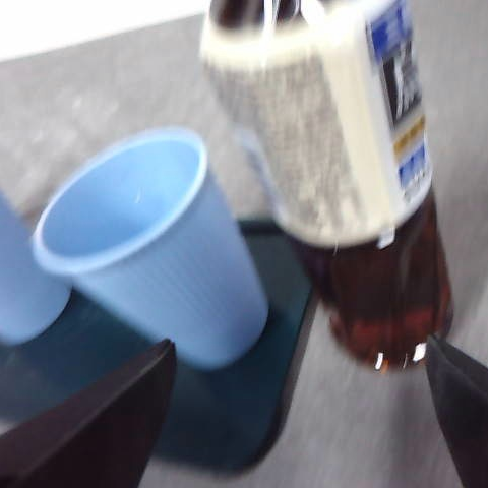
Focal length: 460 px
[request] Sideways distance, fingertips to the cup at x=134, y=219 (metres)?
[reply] Left: 0.09 metres
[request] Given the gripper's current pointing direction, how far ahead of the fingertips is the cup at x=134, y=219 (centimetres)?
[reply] 14 centimetres
